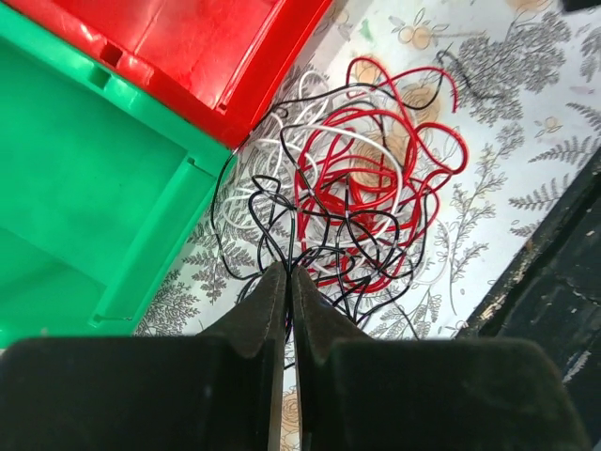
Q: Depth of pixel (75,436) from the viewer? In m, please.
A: 0.029 meters
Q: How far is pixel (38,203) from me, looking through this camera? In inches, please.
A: 8.5 inches
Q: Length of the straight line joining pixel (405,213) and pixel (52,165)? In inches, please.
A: 8.5 inches
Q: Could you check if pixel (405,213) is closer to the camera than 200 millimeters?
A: no
